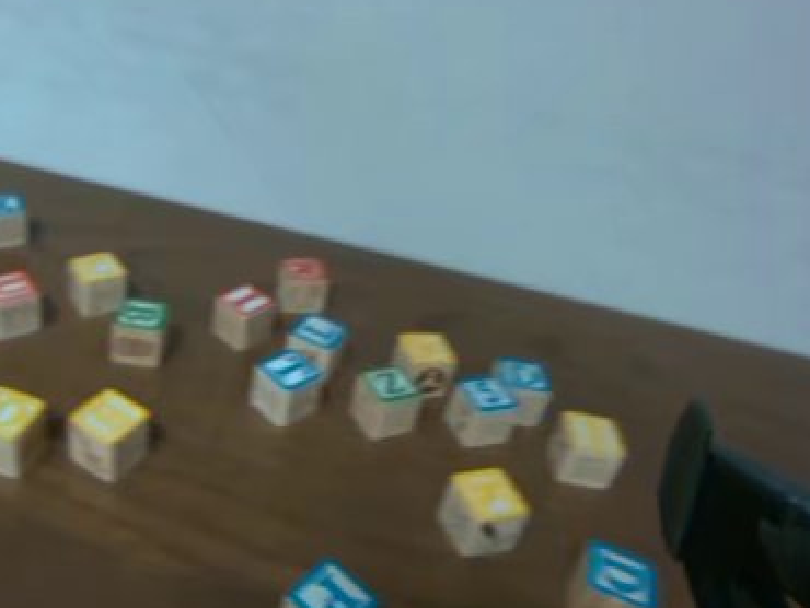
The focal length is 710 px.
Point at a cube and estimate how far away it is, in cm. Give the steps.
Position in the image: (110, 423)
Endpoints: (72, 412), (143, 456)
Size in the image = sqrt((143 - 72)^2 + (456 - 412)^2) = 84 px
Actual size ≈ 4.5 cm
Distance = focal length * actual size / size in the image = 710 * 4.5 / 84 = 38.0 cm
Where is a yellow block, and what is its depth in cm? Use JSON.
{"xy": [7, 410], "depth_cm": 36.5}
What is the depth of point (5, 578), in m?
0.32
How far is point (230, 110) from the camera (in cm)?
60.0
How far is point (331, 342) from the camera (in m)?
0.46
